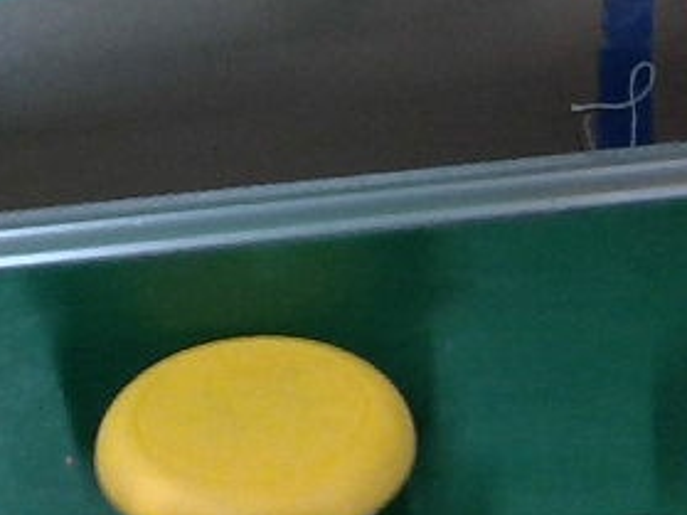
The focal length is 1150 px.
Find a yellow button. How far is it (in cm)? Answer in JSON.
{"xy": [252, 447], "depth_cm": 14.3}
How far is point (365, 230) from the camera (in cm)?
15.5
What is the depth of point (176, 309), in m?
0.158
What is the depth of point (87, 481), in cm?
16.5
